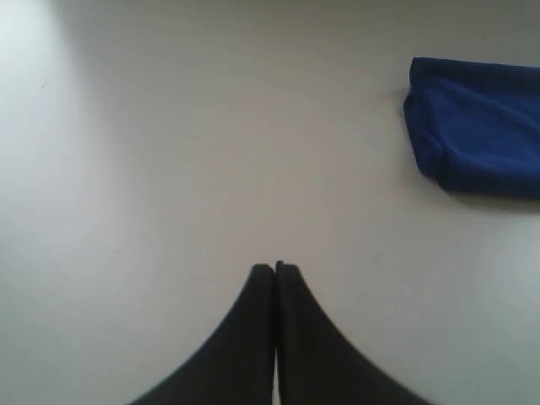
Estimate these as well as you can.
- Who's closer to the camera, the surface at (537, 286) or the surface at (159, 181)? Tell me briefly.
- Going with the surface at (537, 286).
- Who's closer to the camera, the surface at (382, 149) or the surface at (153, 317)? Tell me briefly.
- Going with the surface at (153, 317).
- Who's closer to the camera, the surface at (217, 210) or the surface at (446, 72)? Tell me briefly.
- Going with the surface at (217, 210).
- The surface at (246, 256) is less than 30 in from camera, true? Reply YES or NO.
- YES
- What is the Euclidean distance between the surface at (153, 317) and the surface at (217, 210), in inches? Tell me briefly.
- Just about 3.6 in.
